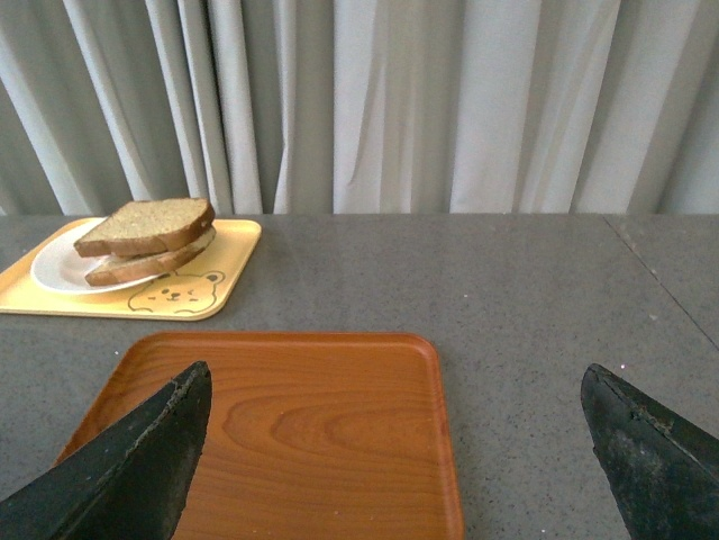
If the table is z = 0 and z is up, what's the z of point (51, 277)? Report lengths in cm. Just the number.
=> 1.7
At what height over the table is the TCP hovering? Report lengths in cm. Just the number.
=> 24.4
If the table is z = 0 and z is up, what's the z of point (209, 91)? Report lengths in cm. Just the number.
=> 19.0
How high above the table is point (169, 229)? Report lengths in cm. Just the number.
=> 8.0
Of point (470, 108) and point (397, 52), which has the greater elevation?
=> point (397, 52)
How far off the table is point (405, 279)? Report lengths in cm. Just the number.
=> 0.0
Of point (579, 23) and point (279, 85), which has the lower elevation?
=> point (279, 85)
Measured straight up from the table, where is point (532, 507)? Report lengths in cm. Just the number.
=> 0.0
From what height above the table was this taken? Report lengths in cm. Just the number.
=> 31.9
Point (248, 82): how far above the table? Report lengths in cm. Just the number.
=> 20.0
